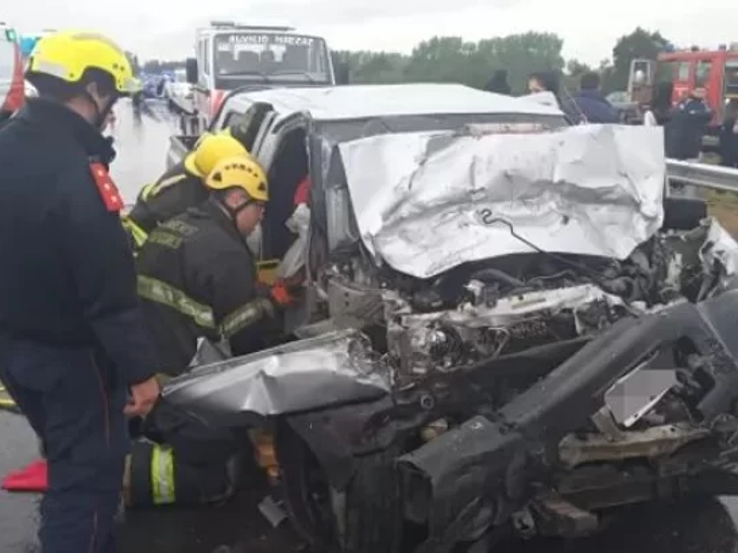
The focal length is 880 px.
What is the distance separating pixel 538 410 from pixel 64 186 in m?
1.73

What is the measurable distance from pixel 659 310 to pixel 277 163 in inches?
96.6

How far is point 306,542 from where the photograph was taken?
3.79m

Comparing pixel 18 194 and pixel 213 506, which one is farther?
pixel 213 506

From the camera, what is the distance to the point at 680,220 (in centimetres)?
464

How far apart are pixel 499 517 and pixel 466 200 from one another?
62.2 inches

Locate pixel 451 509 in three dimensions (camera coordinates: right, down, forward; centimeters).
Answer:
(27, 77, 292)

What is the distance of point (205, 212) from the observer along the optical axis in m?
4.18

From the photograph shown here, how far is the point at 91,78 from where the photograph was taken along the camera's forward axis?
9.70 ft

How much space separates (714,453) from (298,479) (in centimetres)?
163

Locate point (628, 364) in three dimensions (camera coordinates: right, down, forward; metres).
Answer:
(0.93, 0.32, 3.17)

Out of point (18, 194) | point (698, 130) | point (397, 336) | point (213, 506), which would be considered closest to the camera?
point (18, 194)

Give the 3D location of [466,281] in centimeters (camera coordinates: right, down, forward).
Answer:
(41, 2, 375)

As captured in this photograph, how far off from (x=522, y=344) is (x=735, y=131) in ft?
37.1

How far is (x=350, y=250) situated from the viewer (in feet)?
13.3

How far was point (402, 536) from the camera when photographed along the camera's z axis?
11.1ft

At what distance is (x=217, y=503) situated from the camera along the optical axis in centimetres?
414

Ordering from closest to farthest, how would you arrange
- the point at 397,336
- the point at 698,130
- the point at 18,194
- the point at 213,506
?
the point at 18,194 → the point at 397,336 → the point at 213,506 → the point at 698,130

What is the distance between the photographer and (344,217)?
4.06 meters

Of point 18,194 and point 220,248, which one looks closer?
point 18,194

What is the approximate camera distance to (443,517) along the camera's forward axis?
2914 mm

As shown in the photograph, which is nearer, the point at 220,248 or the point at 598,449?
the point at 598,449

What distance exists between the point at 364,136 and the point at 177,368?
59.0 inches
